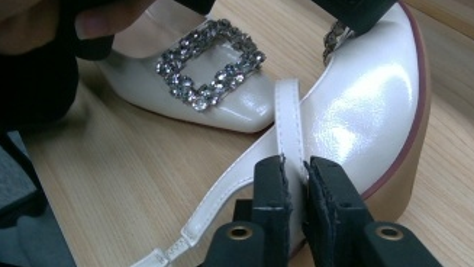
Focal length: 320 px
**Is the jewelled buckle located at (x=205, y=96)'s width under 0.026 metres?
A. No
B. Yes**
A

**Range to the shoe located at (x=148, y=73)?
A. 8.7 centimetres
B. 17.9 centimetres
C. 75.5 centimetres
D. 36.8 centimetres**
B

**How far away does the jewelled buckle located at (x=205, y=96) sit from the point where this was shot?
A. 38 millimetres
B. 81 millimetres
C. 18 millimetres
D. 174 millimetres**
D

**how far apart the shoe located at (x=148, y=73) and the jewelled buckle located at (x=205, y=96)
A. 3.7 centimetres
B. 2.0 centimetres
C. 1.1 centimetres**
A

